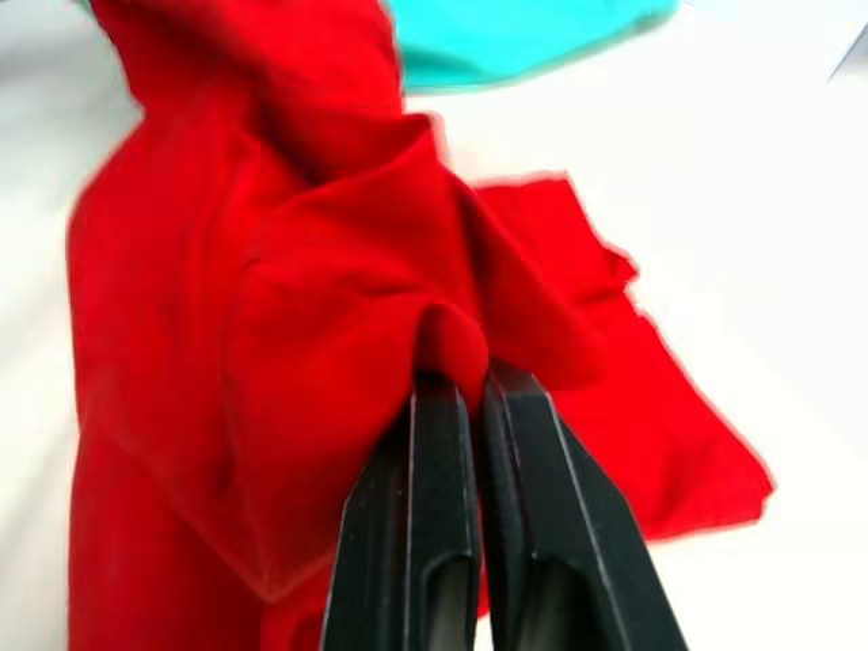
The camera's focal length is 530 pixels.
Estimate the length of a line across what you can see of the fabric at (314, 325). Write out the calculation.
Physical span ~ 20.9 cm
Opposite edges: (73, 325), (651, 325)
Span in the image = 651 - 73 = 578 px
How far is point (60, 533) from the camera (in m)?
0.157
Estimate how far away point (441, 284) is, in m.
0.103
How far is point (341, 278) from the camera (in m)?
0.090
